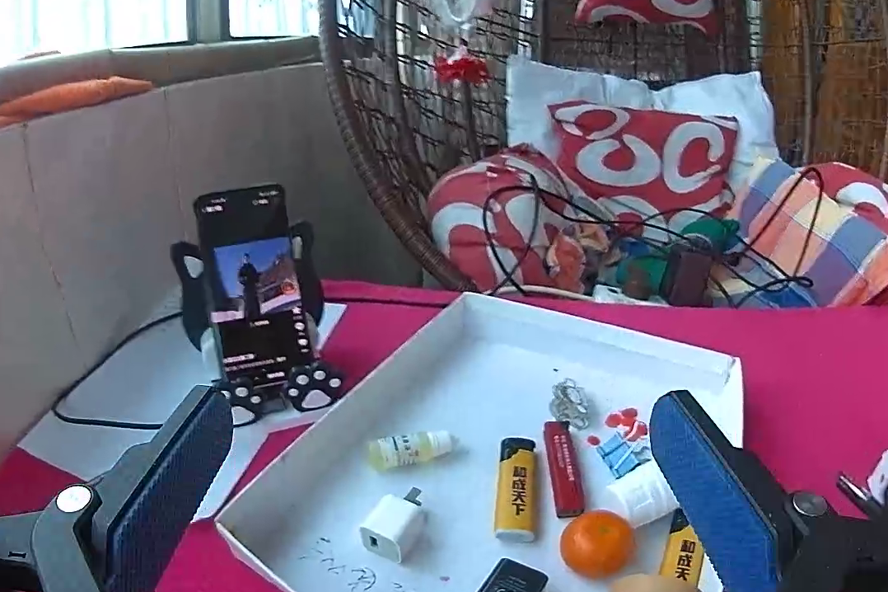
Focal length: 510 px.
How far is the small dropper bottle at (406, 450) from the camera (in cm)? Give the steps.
Actual size ≈ 5.7 cm
Edge pixels: (367, 457), (454, 443)
Size in the image = √((454 − 367)² + (457 − 443)²) = 88 px
Depth = focal length × actual size ÷ size in the image = 510 × 5.7 ÷ 88 = 33.0 cm
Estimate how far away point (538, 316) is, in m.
0.43
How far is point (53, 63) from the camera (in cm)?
34.4
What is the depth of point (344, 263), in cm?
96.8
